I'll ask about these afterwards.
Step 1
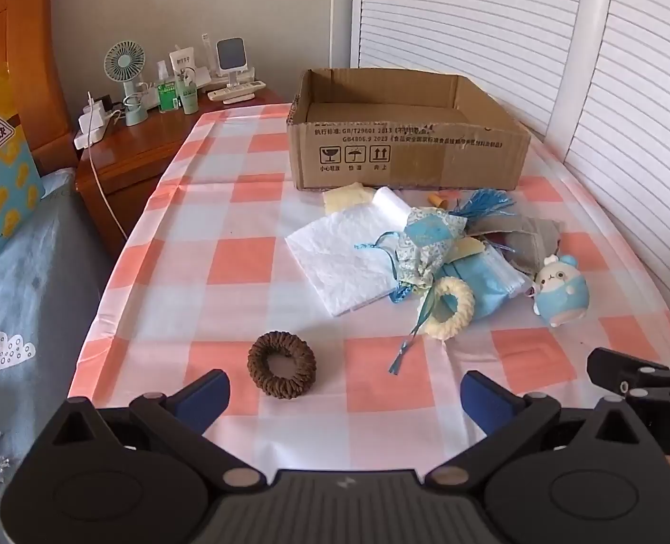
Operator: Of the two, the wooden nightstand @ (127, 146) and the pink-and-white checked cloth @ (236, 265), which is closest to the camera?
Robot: the pink-and-white checked cloth
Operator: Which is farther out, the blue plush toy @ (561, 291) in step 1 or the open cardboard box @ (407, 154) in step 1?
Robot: the open cardboard box
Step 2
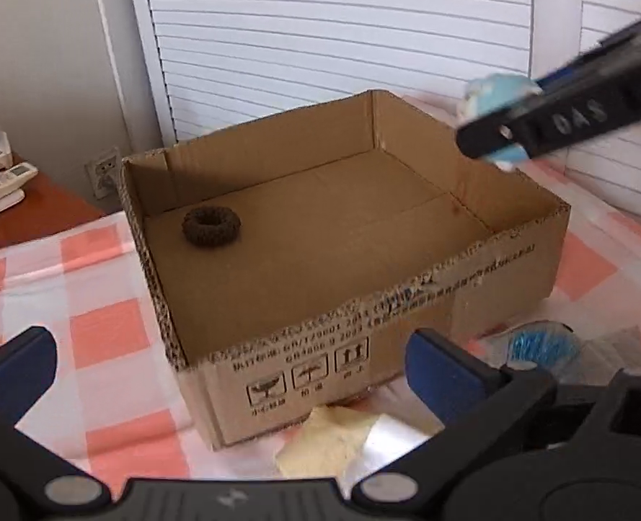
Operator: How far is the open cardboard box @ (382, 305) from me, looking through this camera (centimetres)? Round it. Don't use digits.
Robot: twenty-seven centimetres
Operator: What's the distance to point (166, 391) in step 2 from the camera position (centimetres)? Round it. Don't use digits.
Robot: thirty-two centimetres
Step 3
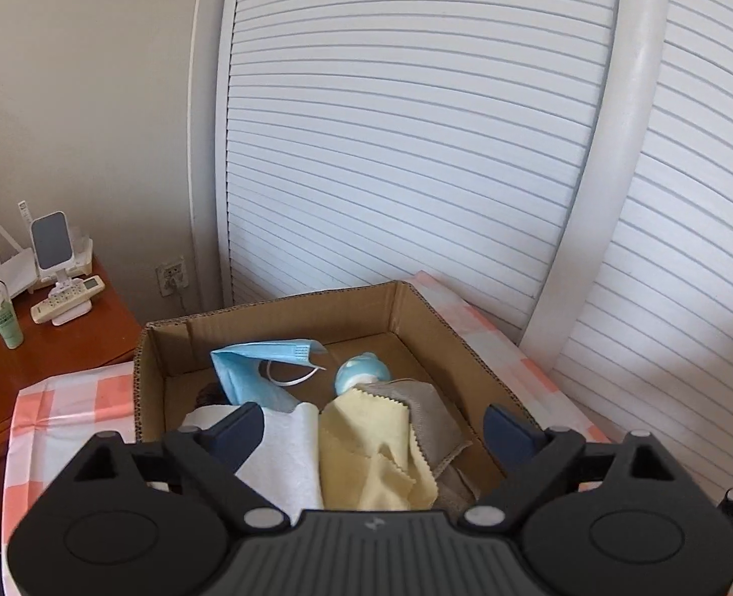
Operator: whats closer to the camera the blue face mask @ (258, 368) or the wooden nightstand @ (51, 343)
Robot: the blue face mask
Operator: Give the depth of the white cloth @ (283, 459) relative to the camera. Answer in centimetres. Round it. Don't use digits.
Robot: twenty-three centimetres
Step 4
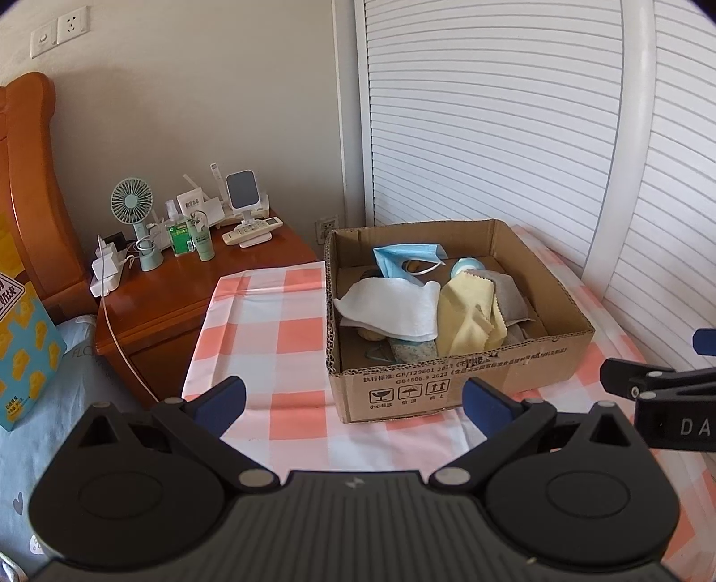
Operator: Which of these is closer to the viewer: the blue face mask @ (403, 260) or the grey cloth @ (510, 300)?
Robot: the grey cloth
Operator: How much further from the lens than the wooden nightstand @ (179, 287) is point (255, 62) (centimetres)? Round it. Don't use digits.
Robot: eleven centimetres
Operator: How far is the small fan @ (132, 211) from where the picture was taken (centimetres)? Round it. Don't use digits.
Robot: fifty-nine centimetres
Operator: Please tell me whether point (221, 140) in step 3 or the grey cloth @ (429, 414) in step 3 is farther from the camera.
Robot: point (221, 140) in step 3
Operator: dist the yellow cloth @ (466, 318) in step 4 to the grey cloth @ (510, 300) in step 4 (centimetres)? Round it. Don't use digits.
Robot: six centimetres
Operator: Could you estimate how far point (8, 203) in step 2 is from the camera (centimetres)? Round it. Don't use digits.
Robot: sixty-two centimetres
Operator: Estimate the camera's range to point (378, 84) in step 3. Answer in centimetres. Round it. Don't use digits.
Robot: forty-eight centimetres
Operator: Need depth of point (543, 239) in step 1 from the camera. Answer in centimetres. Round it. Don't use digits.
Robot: twenty-nine centimetres
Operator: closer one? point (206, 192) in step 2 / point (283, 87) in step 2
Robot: point (206, 192) in step 2
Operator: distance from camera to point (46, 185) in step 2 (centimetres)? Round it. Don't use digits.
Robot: sixty-six centimetres
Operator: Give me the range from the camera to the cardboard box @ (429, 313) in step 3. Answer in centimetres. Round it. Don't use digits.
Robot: thirty-four centimetres
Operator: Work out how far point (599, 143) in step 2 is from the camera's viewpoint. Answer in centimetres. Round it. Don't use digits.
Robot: forty-nine centimetres
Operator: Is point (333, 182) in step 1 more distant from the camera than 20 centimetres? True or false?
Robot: true
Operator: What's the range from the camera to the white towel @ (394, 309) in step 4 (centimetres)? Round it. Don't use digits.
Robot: thirty-five centimetres
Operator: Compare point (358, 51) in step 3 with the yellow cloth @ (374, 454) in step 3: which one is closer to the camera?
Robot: the yellow cloth @ (374, 454) in step 3
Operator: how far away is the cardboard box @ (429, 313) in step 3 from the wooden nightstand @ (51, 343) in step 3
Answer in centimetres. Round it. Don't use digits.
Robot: fifty-two centimetres
